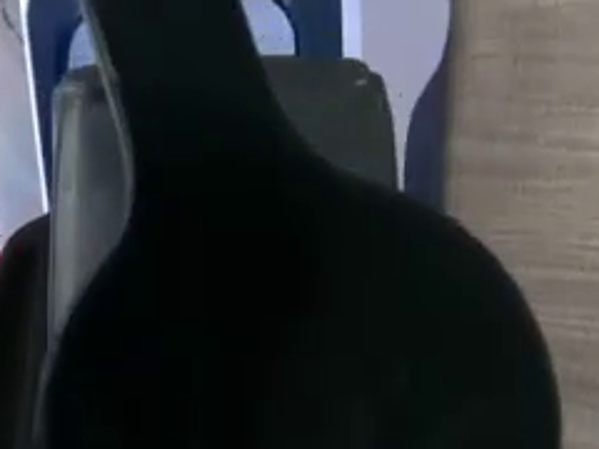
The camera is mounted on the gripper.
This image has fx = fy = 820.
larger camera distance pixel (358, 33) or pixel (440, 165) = pixel (440, 165)
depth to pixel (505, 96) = 0.223m
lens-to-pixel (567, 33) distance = 0.216m
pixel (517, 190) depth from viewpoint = 0.222m
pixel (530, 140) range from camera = 0.221m
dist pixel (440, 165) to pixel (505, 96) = 0.023m
